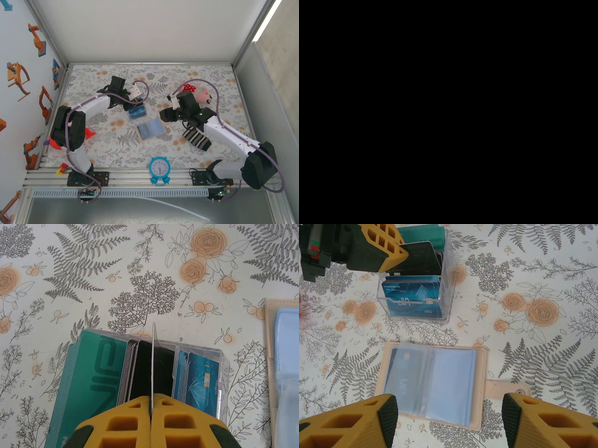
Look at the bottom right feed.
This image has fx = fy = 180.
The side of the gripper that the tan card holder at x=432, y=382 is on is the left.
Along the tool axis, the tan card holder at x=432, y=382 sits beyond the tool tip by 13.1 centimeters.
